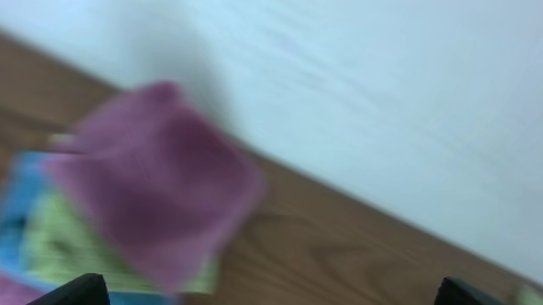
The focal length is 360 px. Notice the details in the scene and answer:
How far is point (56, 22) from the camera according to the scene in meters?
0.39

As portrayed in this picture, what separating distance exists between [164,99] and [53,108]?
0.519 feet

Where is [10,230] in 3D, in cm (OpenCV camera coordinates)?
(-19.0, 5.7, 25.3)

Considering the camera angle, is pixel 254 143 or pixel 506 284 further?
pixel 506 284

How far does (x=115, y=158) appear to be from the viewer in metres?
0.27

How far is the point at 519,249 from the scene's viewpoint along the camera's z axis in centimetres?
64.3

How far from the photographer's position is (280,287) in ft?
1.36

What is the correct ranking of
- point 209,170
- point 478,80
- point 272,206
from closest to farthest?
1. point 209,170
2. point 478,80
3. point 272,206

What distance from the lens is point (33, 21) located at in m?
0.38

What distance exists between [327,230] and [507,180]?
269mm

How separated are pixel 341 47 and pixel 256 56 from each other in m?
0.09

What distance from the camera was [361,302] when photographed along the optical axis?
0.47m

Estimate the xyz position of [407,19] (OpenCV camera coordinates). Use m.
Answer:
(0.133, -0.130, 0.354)

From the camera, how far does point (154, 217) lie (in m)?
0.27

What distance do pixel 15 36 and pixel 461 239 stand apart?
724mm

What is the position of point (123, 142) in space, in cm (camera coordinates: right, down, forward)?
(-11.4, -0.8, 27.3)

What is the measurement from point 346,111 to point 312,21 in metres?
0.12

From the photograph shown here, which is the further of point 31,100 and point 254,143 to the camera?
point 254,143

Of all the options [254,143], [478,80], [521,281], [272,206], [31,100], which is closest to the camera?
[31,100]

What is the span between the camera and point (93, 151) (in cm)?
26.0

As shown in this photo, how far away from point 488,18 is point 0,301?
0.48m

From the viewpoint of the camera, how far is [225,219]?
293 millimetres

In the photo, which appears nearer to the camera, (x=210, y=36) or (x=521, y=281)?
(x=210, y=36)
